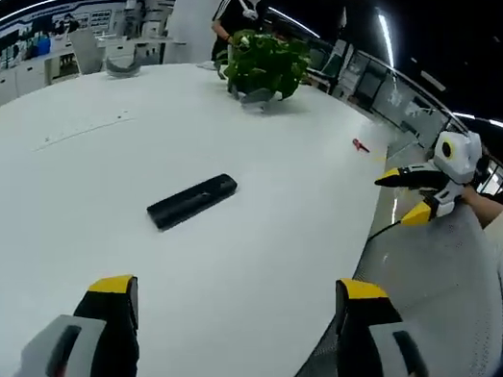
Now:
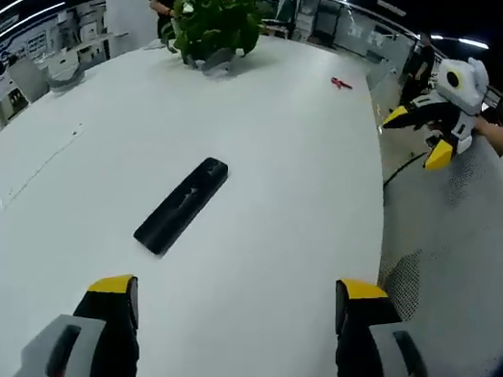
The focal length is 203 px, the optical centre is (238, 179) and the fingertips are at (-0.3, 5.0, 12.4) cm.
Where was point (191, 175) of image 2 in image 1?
[206, 182]
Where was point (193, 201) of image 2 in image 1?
[202, 201]
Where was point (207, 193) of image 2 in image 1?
[215, 199]
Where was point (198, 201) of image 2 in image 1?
[206, 202]
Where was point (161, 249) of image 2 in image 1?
[165, 225]
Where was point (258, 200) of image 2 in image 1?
[254, 217]
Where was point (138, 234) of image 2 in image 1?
[150, 208]
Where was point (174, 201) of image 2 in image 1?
[187, 196]
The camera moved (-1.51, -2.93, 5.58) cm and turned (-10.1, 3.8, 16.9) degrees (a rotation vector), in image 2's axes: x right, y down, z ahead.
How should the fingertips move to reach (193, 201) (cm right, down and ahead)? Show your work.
In image 1: (202, 201)
Lens distortion: small
With the camera's turn undone = (202, 201) rotated by (10.1, -3.8, -16.9) degrees = (191, 177)
Parallax in y = 177 - 201 = -24 px
Pixels from centre = 177 - 179 = -2 px
Depth = (focal length * move down - pixels from centre * move ahead) / parallax = (203 * (-2.93) - (-2) * 5.58) / (-24) = (-594.79 - (-11.16)) / (-24) = -583.63 / (-24) = 24.3 cm
Right of the camera = (x - centre x) * depth / focal length = (193 - 238) * 24.3 / 203 = -5.4 cm
Down from the camera = (y - centre y) * depth / focal length = (201 - 179) * 24.3 / 203 = 2.6 cm
Offset = (right, down, depth) - fingertips = (-5.4, 2.6, 24.3) - (-0.3, 5.0, 12.4) = (-5.1, -2.4, 11.9) cm
Is that point where the fingertips would close? no
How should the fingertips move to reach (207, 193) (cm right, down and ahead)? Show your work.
In image 1: (215, 199)
Lens distortion: small
With the camera's turn undone = (215, 199) rotated by (10.1, -3.8, -16.9) degrees = (203, 171)
Parallax in y = 171 - 193 = -22 px
Pixels from centre = 171 - 179 = -8 px
Depth = (focal length * move down - pixels from centre * move ahead) / parallax = (203 * (-2.93) - (-8) * 5.58) / (-22) = (-594.79 - (-44.64)) / (-22) = -550.15 / (-22) = 25.0 cm
Right of the camera = (x - centre x) * depth / focal length = (207 - 238) * 25.0 / 203 = -3.8 cm
Down from the camera = (y - centre y) * depth / focal length = (193 - 179) * 25.0 / 203 = 1.7 cm
Offset = (right, down, depth) - fingertips = (-3.8, 1.7, 25.0) - (-0.3, 5.0, 12.4) = (-3.5, -3.3, 12.6) cm
Is that point where the fingertips would close? no
